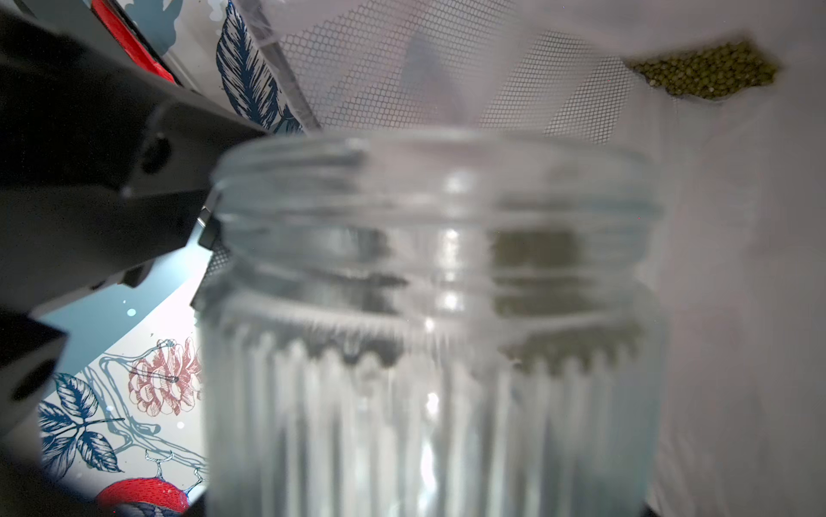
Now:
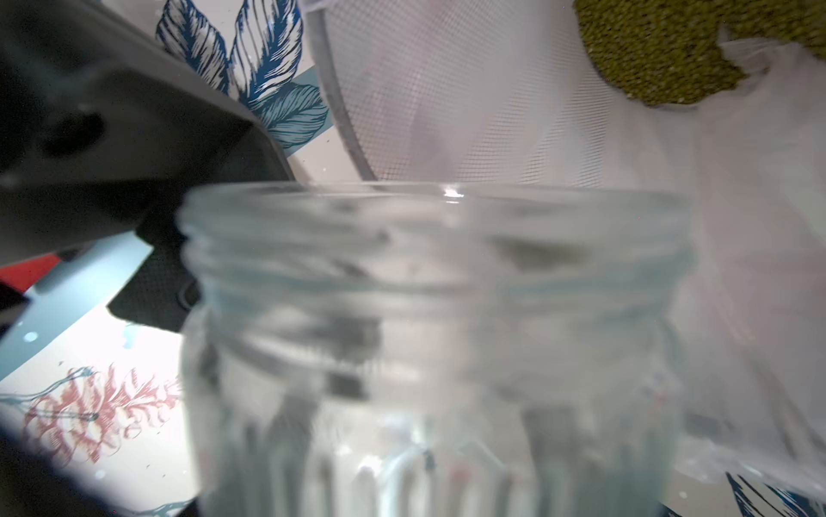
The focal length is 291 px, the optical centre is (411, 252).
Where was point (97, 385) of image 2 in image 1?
[177, 355]
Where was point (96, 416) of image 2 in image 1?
[177, 379]
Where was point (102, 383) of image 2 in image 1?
[181, 353]
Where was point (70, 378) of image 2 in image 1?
[158, 346]
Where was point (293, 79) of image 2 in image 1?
hidden
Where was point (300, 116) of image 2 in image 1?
hidden
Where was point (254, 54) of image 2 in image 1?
hidden
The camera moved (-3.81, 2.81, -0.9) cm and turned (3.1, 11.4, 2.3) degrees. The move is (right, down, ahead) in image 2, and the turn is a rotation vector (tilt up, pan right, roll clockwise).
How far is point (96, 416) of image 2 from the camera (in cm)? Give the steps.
In image 1: (177, 379)
Lens distortion: small, but non-square pixels can throw off triangulation
Estimated depth ~ 36.6 cm
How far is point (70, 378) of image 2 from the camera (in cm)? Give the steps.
In image 1: (158, 346)
Lens distortion: small, but non-square pixels can throw off triangulation
Estimated depth ~ 35.5 cm
